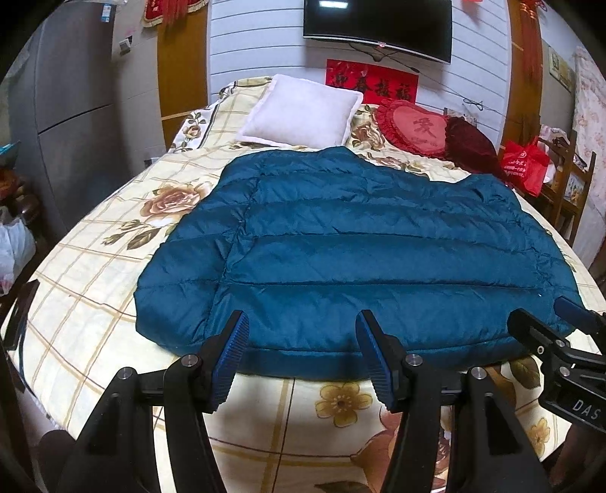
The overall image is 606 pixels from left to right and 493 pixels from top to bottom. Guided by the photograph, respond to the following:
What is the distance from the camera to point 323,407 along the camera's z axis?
0.526 feet

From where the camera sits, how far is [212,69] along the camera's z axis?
90.5cm

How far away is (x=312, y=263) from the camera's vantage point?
0.632ft

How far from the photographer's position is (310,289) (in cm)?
17.9

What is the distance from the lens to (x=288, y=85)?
0.77m

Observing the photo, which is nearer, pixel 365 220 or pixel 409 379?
pixel 409 379

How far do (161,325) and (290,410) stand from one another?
124 millimetres

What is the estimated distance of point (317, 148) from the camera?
76.4 cm

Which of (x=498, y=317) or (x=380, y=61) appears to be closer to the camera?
(x=498, y=317)

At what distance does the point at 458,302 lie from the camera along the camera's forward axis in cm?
15.8

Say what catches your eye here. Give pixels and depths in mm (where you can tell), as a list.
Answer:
- white pillow (303, 112): 746 mm
- dark TV (378, 27)
- tall grey fridge (72, 94)
- bed (87, 273)
- red heart cushion (414, 126): 933 mm
- big blue puffy jacket (363, 242): 202 mm

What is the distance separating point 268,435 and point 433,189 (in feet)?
1.19

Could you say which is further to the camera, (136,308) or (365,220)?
(365,220)

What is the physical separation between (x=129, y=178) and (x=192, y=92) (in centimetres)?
83.5

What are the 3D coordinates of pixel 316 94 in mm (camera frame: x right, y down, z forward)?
(53, -631, 761)

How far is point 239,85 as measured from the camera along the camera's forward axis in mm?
883

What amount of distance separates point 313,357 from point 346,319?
0.04 m

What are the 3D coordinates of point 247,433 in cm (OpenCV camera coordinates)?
(-4.3, 13.9, 13.9)
